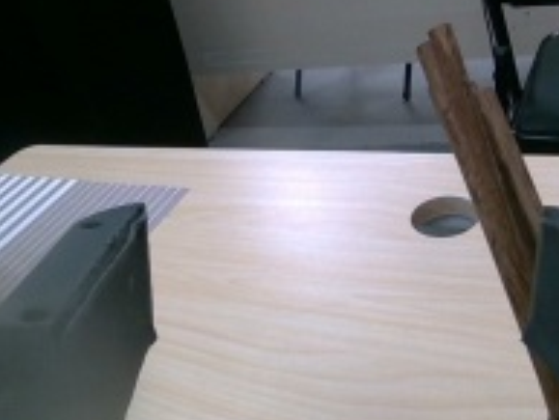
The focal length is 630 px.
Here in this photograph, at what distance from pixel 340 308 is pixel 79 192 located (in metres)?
0.35

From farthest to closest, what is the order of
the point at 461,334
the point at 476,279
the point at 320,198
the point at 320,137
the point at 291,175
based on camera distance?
the point at 320,137 > the point at 291,175 > the point at 320,198 > the point at 476,279 > the point at 461,334

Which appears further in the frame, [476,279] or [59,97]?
[59,97]

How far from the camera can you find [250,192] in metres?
0.56

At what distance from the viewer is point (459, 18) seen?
1.52 metres

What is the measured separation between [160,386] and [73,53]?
1418mm

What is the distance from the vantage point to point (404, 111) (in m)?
1.97

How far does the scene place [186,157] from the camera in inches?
25.41

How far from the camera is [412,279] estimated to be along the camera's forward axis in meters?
0.42

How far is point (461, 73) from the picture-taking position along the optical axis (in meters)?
0.18

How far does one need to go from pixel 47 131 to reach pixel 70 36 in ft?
0.98

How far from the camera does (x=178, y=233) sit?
53.7cm

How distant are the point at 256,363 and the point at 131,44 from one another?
1339 millimetres

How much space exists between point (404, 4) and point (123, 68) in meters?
0.73

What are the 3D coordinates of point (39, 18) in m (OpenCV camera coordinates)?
(-0.609, -0.485, 1.593)

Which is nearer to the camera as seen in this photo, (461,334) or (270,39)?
(461,334)

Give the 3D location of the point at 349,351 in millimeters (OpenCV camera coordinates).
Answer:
(42, 86, 382)

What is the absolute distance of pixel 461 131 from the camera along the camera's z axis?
17.0cm

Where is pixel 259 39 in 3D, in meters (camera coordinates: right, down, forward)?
(-0.058, -0.497, 1.828)

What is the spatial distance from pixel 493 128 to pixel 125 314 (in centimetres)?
14.0

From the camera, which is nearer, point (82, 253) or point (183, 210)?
point (82, 253)

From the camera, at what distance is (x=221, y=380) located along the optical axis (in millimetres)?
390

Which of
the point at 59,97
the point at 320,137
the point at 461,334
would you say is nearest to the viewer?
the point at 461,334
